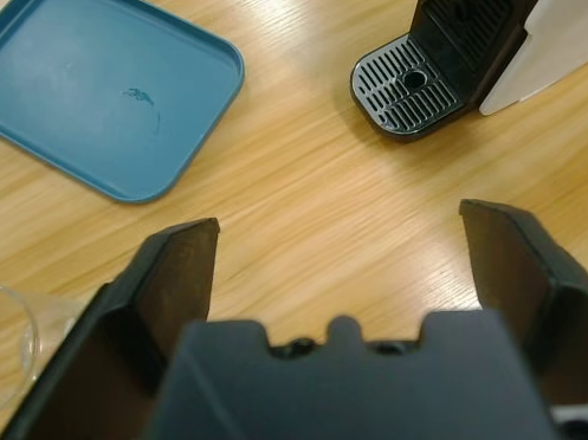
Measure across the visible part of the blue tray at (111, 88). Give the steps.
Physical size ≈ 17.3 cm
Edges: (49, 163), (138, 0)
Size in pixels = √((138 - 49)² + (163 - 0)²) = 186 px
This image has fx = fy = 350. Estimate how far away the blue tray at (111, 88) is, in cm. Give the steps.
Distance from the camera = focal length · physical size / size in pixels = 350 · 17.3 / 186 = 32.6 cm
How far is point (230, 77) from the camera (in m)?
0.317
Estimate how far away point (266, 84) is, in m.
0.318
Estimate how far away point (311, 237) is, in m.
0.290
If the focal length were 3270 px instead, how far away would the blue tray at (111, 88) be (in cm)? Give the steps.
Distance from the camera = focal length · physical size / size in pixels = 3270 · 17.3 / 186 = 304.1 cm
